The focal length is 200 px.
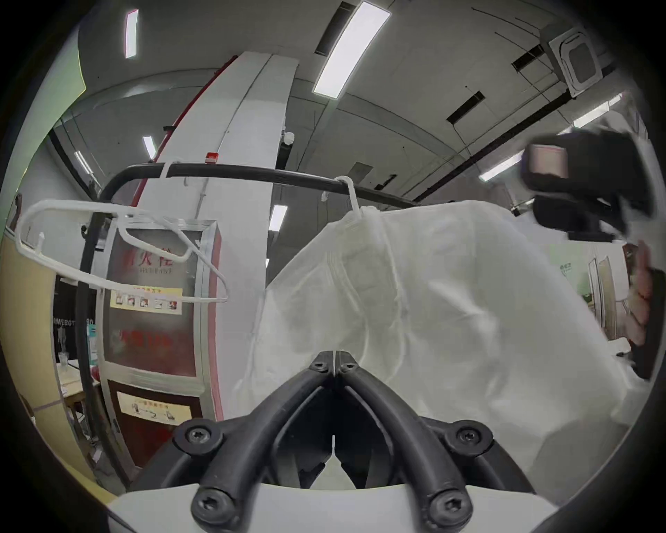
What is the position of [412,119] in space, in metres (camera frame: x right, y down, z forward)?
(1.546, -2.905, 2.965)

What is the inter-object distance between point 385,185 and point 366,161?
38.71 inches

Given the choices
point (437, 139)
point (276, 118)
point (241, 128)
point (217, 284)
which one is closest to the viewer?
point (217, 284)

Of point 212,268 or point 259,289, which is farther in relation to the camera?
point 259,289

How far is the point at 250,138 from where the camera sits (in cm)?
137.5

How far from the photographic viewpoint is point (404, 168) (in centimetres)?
406.5

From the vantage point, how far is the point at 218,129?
127.5cm

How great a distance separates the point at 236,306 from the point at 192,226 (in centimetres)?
50.8

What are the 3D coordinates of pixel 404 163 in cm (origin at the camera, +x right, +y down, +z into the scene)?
(160.6, -236.0, 390.3)

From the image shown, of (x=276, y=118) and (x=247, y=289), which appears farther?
(x=276, y=118)

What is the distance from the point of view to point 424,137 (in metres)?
3.273

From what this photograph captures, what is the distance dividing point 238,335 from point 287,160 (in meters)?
3.882

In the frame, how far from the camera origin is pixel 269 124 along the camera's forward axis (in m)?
1.496

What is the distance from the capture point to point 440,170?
3839mm

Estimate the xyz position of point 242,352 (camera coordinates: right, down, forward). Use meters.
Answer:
(-0.521, 0.489, 0.991)

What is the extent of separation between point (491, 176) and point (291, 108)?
3.934 m

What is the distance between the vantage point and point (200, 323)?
2.448ft

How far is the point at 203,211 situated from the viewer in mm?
1074

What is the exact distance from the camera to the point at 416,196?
4792mm

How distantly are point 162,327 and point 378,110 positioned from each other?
4154mm

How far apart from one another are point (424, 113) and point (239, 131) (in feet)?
11.265

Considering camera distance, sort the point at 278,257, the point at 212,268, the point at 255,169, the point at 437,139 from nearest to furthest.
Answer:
1. the point at 255,169
2. the point at 212,268
3. the point at 437,139
4. the point at 278,257
